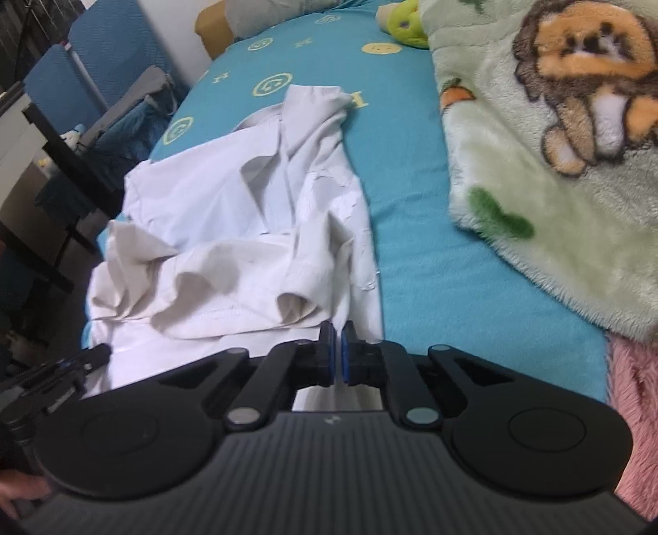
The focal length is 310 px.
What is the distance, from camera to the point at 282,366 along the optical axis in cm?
7.9

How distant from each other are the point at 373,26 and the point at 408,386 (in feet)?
2.390

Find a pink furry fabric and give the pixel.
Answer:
(634, 412)

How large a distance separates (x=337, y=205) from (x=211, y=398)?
184 millimetres

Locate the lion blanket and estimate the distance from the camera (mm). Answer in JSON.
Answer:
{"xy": [534, 231], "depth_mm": 162}

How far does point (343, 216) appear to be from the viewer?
0.223 meters

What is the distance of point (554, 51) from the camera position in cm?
15.1

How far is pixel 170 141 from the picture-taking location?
0.478 metres

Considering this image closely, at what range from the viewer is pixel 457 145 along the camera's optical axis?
0.720 ft

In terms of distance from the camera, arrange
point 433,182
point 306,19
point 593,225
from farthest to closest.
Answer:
1. point 306,19
2. point 433,182
3. point 593,225

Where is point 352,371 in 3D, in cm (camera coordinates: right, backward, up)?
(0.6, -9.2, -3.7)

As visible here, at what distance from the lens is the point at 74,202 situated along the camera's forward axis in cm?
90.9

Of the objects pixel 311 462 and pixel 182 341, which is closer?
pixel 311 462

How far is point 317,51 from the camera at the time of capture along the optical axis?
1.655 ft

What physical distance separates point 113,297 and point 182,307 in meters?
0.085

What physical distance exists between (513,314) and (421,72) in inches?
14.00

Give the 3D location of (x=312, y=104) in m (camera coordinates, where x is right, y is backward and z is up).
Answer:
(-0.024, -0.301, 0.163)

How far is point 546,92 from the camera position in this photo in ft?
0.557

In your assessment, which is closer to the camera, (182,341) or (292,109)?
(182,341)
